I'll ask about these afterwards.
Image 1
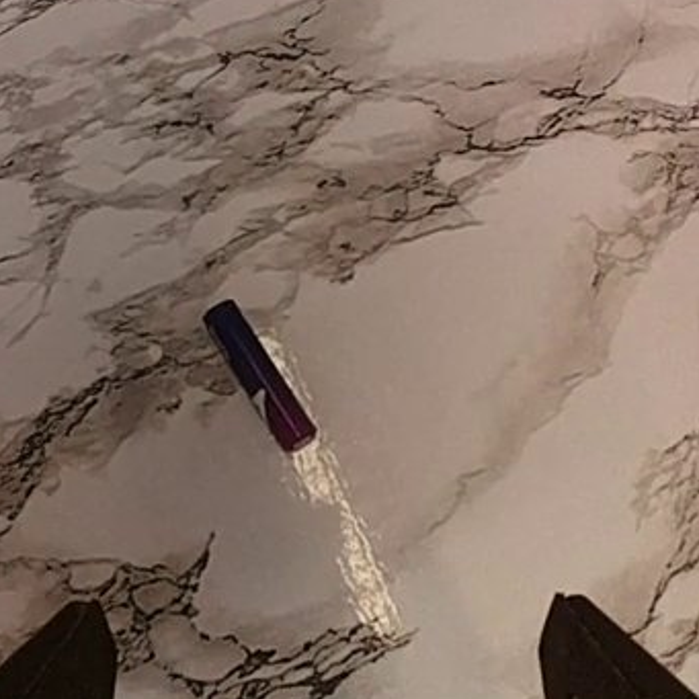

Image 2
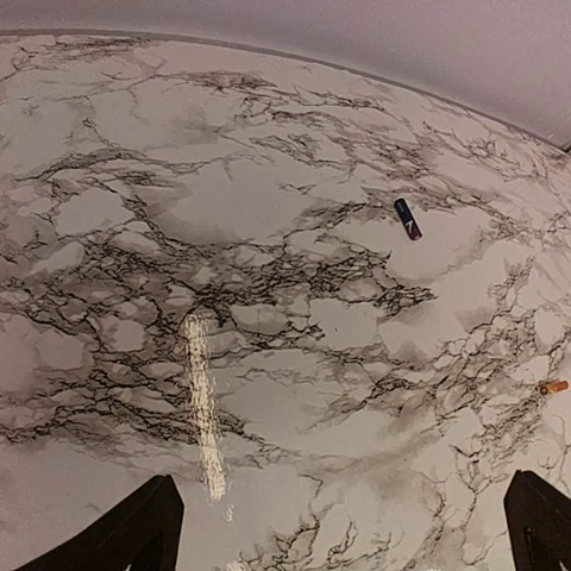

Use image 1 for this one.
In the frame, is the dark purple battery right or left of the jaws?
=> left
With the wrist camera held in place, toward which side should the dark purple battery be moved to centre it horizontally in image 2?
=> left
